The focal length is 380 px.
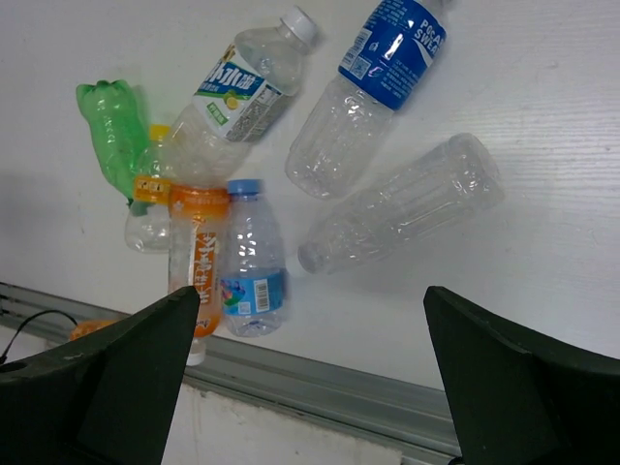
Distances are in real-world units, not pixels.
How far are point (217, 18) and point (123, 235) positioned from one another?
0.31 m

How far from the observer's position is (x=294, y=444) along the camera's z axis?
0.45 m

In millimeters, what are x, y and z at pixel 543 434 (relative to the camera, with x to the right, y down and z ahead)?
(44, 38, 72)

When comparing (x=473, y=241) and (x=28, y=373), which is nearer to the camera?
(x=28, y=373)

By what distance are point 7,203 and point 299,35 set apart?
1.981 feet

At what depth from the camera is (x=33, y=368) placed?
7.4cm

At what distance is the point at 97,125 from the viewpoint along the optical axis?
1.427ft

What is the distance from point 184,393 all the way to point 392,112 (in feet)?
1.47

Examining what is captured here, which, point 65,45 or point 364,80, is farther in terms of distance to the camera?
point 65,45

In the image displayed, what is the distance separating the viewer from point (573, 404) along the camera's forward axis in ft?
0.21

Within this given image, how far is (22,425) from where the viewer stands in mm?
62

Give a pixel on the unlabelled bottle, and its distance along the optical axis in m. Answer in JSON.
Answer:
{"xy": [407, 203], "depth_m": 0.356}

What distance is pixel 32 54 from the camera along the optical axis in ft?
1.79

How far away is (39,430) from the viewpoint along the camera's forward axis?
2.56 inches

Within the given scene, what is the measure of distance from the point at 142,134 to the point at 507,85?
393 mm

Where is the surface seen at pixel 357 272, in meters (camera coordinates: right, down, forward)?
(0.044, 0.038, 0.389)

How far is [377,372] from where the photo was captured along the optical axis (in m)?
0.40

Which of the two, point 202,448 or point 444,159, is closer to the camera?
point 444,159
